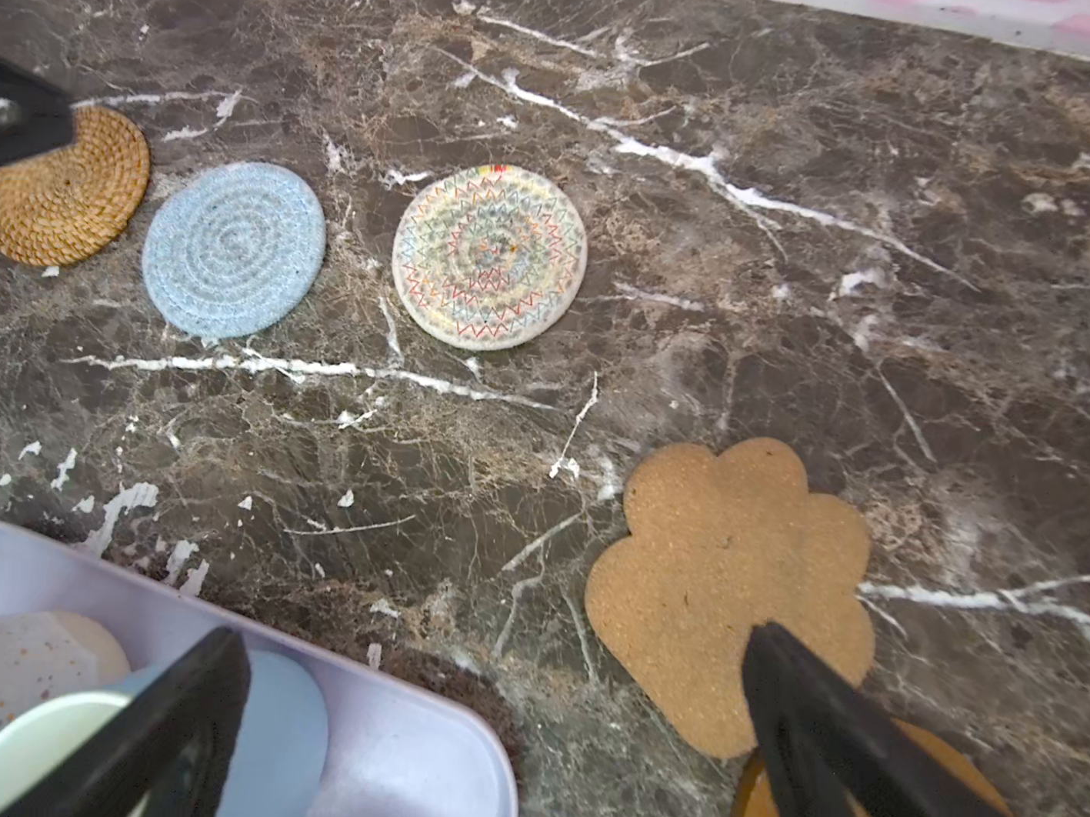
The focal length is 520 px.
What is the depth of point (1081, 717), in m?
0.210
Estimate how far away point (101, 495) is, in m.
0.271
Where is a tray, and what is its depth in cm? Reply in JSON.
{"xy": [416, 757], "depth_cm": 22.3}
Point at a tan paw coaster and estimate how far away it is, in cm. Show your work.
Pixel: (739, 552)
Edges: (630, 673), (839, 498)
Size in pixels = sqrt((839 - 630)^2 + (673 - 498)^2) = 273 px
Real size ≈ 11.8 cm
Distance from the camera = focal length * real size / size in pixels = 520 * 11.8 / 273 = 22.5 cm
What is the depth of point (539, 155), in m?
0.306
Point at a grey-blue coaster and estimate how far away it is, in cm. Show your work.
Pixel: (237, 235)
Edges: (157, 306), (314, 194)
Size in pixels = sqrt((314 - 157)^2 + (306 - 194)^2) = 193 px
Real size ≈ 10.6 cm
Distance from the camera = focal length * real size / size in pixels = 520 * 10.6 / 193 = 28.6 cm
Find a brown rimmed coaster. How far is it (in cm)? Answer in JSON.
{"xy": [62, 199], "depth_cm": 32.0}
